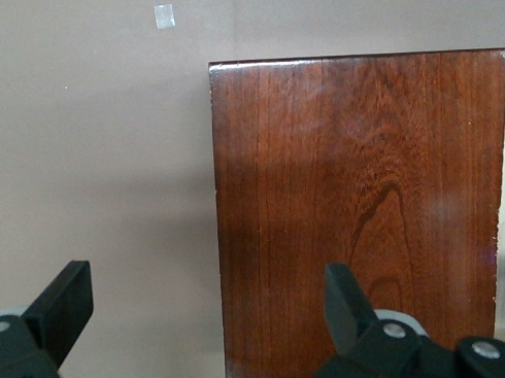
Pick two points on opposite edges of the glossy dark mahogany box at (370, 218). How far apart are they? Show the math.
Real size ≈ 25.3 cm
Edge pixels: (217, 226), (497, 212)
Apparent size = √((497 - 217)² + (226 - 212)²) = 280 px
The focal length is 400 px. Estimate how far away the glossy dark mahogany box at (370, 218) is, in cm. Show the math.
Distance = focal length × real size / apparent size = 400 × 25.3 / 280 = 36.1 cm
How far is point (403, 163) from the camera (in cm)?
35.1
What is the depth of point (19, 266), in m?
0.584
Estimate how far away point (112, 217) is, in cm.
57.3
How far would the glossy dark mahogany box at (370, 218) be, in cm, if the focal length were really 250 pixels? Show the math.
Distance = focal length × real size / apparent size = 250 × 25.3 / 280 = 22.6 cm
